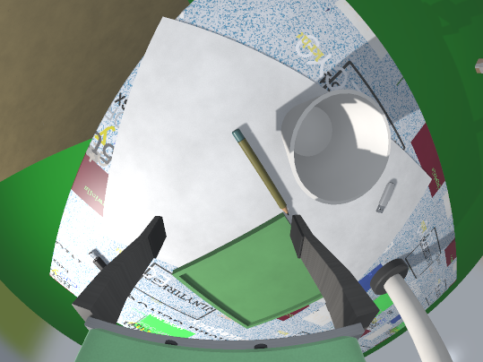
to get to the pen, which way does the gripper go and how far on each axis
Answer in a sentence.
Go 3.3 cm to the right, 2.0 cm up and 8.0 cm forward.
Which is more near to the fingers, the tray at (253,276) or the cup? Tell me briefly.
The nearer one: the cup.
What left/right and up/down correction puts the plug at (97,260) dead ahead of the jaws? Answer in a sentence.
Move 22.7 cm to the left and 13.4 cm down to align with the plug at (97,260).
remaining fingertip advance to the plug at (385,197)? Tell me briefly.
Roughly 8.7 cm.
